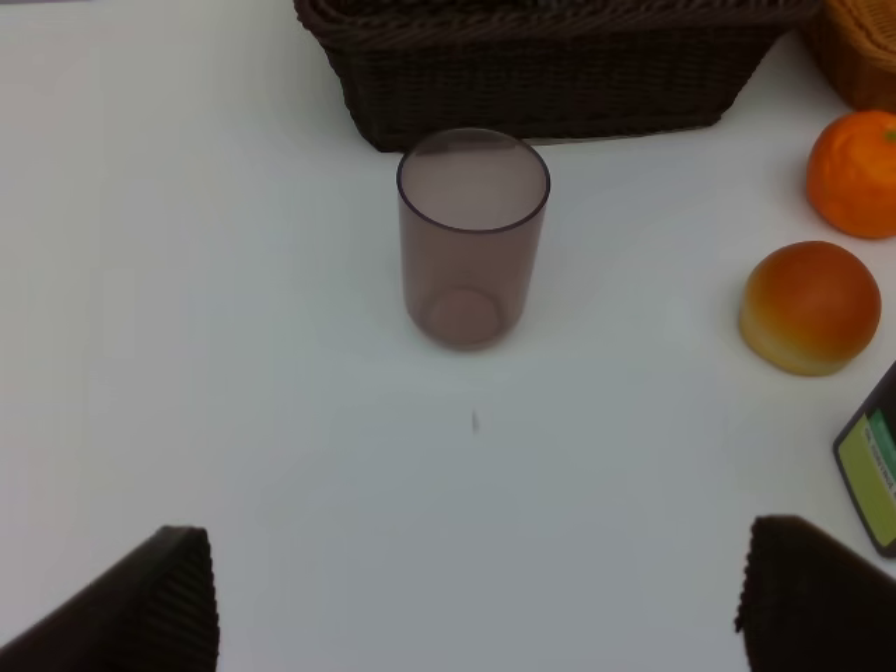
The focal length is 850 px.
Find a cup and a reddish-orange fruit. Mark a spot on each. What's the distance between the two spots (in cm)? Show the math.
Cup: pixel (472, 235), depth: about 35.2 cm
Reddish-orange fruit: pixel (856, 175), depth: about 47.0 cm
Difference across the image: about 21.8 cm
Depth difference = 47.0 - 35.2 = 11.8 cm
Distance = sqrt(difference across the image^2 + depth difference^2) = sqrt(21.8^2 + 11.8^2) = 24.8 cm
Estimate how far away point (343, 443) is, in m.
0.399
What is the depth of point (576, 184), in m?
0.516
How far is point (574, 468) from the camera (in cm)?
39.7
